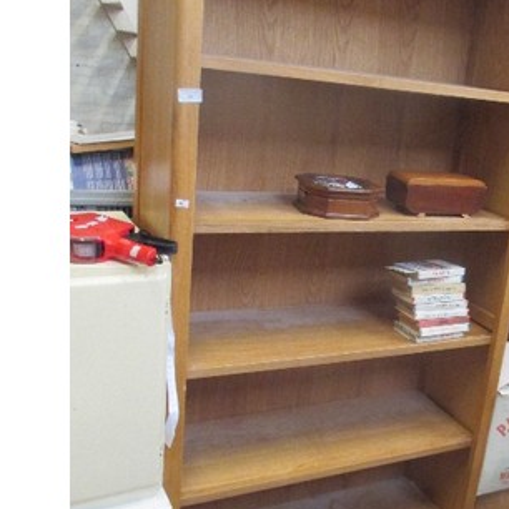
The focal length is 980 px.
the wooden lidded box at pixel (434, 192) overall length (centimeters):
25
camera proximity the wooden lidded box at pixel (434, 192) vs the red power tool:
red power tool
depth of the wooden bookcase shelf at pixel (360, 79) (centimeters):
220
